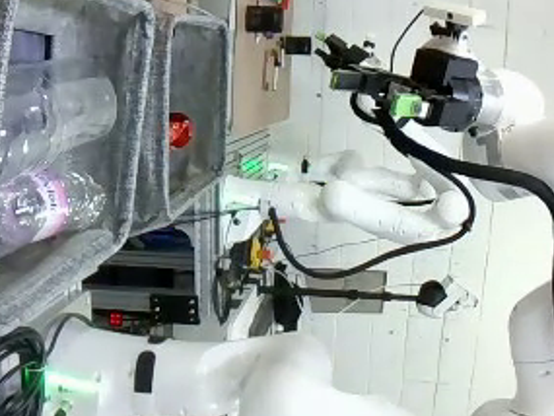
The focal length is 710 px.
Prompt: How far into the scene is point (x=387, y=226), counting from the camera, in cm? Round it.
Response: 210 centimetres

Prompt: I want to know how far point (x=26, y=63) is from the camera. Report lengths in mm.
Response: 561 millimetres

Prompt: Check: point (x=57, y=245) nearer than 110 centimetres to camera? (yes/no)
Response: Yes

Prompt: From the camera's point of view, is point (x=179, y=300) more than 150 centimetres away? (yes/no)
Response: Yes

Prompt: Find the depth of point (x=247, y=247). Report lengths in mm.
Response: 2226 millimetres

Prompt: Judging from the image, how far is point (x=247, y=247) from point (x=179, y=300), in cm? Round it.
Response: 28 centimetres

